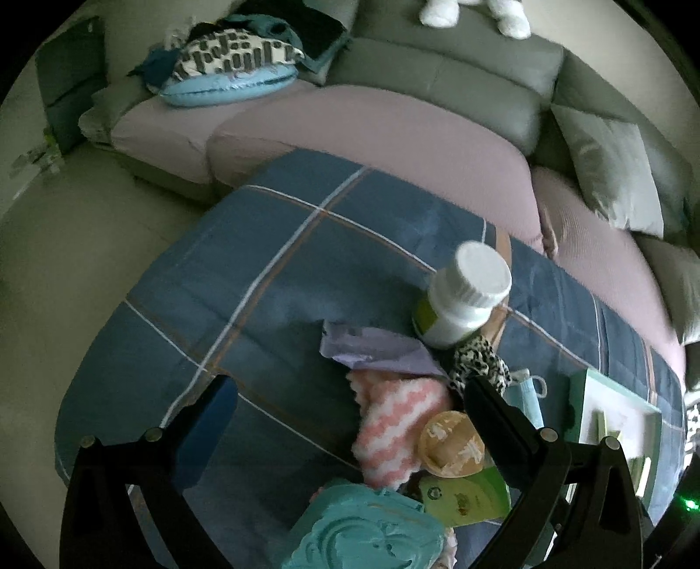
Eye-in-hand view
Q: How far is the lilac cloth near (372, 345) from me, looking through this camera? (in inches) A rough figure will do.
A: about 8 in
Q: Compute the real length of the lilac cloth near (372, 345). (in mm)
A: about 88 mm
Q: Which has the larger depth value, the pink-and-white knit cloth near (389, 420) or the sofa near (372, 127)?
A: the sofa
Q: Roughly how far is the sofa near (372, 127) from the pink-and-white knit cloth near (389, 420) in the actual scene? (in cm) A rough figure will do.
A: about 53 cm
